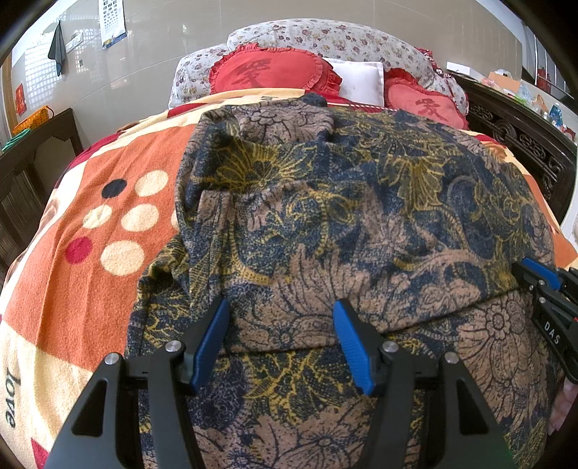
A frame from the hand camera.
Along the camera's viewing axis, the spot at (437, 349) is 8.9 cm out.
The distance from the camera to the spot at (262, 141) comes out to 17.1 cm.
The segment joining the spot at (264, 105) and the spot at (237, 81) has a length of 46.1 cm.
Between the spot at (358, 251) and the spot at (262, 141), the distance is 11.9 cm.
